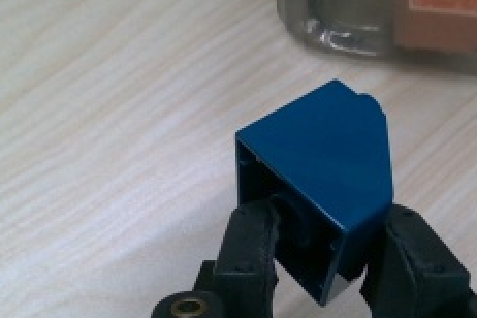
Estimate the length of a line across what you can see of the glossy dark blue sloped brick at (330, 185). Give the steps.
Real span ≈ 3.8 cm
Edges: (279, 109), (369, 243)
Span in the image = √((369 - 279)² + (243 - 109)²) = 161 px
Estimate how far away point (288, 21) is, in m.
0.189
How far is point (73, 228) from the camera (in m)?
0.160
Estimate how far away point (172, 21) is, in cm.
19.6
